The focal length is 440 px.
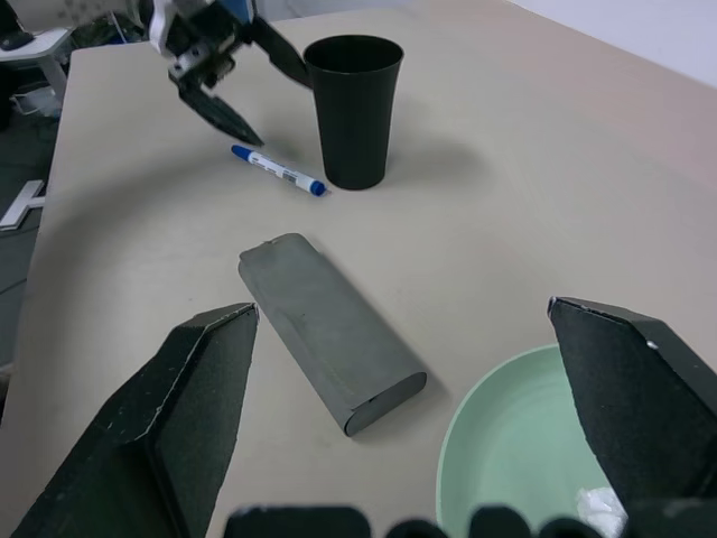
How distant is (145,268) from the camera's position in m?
0.348

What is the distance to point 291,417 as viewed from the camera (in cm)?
25.6

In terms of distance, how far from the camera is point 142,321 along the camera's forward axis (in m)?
0.311

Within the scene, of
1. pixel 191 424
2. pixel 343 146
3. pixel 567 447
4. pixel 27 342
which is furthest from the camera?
pixel 343 146

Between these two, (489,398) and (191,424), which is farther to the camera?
(489,398)

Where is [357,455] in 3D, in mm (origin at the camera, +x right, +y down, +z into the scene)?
(3, 101, 240)

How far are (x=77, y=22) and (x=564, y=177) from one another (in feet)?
1.361

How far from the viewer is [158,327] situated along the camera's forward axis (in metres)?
0.307

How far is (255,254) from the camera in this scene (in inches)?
12.41

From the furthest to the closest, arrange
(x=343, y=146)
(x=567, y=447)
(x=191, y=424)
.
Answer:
(x=343, y=146) > (x=567, y=447) > (x=191, y=424)

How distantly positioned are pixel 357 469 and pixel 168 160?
36.1 cm

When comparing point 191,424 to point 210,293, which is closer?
point 191,424

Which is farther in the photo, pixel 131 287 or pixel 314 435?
pixel 131 287

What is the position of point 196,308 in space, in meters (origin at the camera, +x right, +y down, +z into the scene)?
(-0.112, 0.028, 0.317)

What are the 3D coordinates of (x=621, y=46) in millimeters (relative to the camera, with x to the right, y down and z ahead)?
(380, -316, 618)

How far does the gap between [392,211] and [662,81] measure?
16.19 inches

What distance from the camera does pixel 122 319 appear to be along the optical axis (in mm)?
313

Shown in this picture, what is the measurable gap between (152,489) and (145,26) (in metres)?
0.378

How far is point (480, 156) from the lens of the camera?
430 mm

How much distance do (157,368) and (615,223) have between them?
0.380 m

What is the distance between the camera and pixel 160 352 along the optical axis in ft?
0.240

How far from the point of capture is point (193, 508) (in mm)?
69

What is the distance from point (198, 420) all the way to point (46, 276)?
352 millimetres
